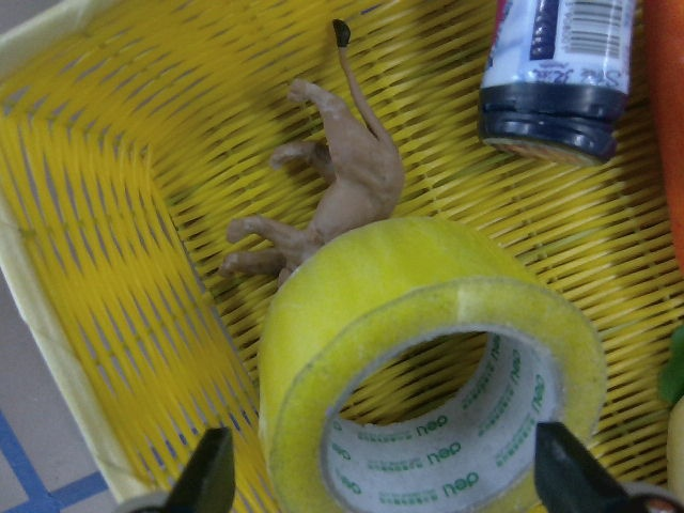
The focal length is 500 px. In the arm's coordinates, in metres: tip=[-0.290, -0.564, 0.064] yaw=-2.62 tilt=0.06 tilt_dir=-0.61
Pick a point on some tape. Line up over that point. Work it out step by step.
Tape: at (398, 283)
Going straight down, the gripper lands at: (374, 378)
Offset right in the image ≈ 0.005 m
Offset up in the image ≈ 0.051 m
Image right, in the arm's axes = (cos(yaw), sin(yaw)) = (cos(-2.62), sin(-2.62)) = (-0.867, -0.498)
Image up, in the arm's axes = (-sin(yaw), cos(yaw)) = (0.498, -0.867)
Move = offset right × image right + offset up × image up = 0.005 × (-0.867, -0.498) + 0.051 × (0.498, -0.867) = (0.021, -0.047) m
Target = tip + move = (-0.290, -0.564) + (0.021, -0.047) = (-0.269, -0.611) m
Length of the move = √(0.021² + (-0.047)²) = 0.051 m
Already lined up (within 0.02 m)? 0.051 ≥ 0.02, so no
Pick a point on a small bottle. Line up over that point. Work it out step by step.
Small bottle: at (554, 90)
Going straight down, the gripper lands at: (374, 378)
Offset right in the image ≈ 0.058 m
Offset up in the image ≈ 0.110 m
Image right, in the arm's axes = (cos(yaw), sin(yaw)) = (cos(-2.62), sin(-2.62)) = (-0.867, -0.498)
Image up, in the arm's axes = (-sin(yaw), cos(yaw)) = (0.498, -0.867)
Move = offset right × image right + offset up × image up = 0.058 × (-0.867, -0.498) + 0.110 × (0.498, -0.867) = (0.004, -0.124) m
Target = tip + move = (-0.290, -0.564) + (0.004, -0.124) = (-0.286, -0.688) m
Length of the move = √(0.004² + (-0.124)²) = 0.124 m
Already lined up (within 0.02 m)? 0.124 ≥ 0.02, so no
